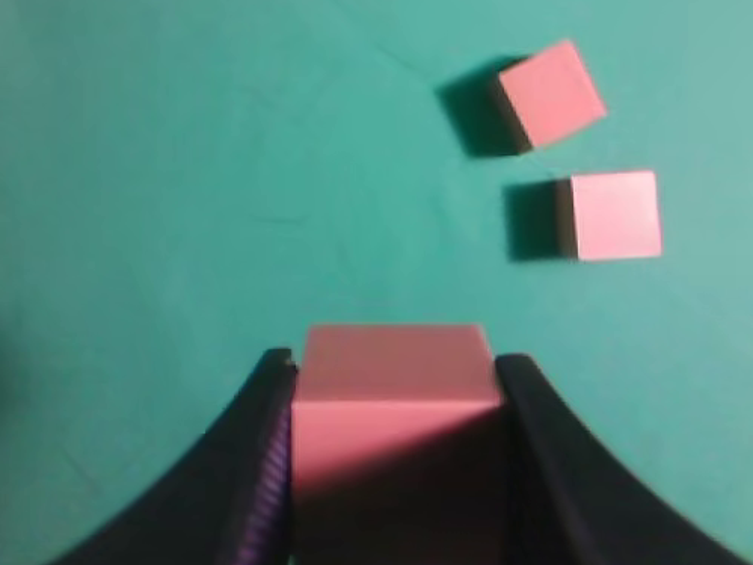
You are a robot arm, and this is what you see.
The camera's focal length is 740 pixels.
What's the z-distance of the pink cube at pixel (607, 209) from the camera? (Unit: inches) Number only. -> 10.6
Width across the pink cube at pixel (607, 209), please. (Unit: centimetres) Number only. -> 3.7
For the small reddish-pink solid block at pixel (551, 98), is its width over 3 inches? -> Nope
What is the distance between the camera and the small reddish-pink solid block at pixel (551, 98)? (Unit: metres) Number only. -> 0.269
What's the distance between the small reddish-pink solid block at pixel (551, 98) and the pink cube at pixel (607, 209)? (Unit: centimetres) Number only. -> 4.5
